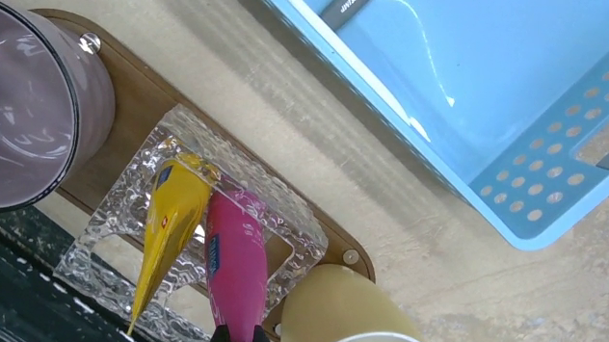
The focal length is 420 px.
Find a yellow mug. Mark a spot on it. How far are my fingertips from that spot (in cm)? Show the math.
Where the fingertips would meet: pixel (241, 330), depth ≈ 14.6 cm
Yellow mug: pixel (350, 334), depth ≈ 20.1 cm
Ahead = object depth - fingertip depth = 20.1 - 14.6 = 5.5 cm
Right of the fingertips ≈ 5.1 cm
Down from the fingertips ≈ 1.6 cm
Distance = sqrt(ahead^2 + right^2 + down^2) = sqrt(5.5^2 + 5.1^2 + 1.6^2) = 7.7 cm
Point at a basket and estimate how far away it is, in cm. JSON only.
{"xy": [494, 74], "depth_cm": 28.5}
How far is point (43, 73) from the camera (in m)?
0.240
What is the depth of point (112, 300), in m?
0.216
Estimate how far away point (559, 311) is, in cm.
36.1
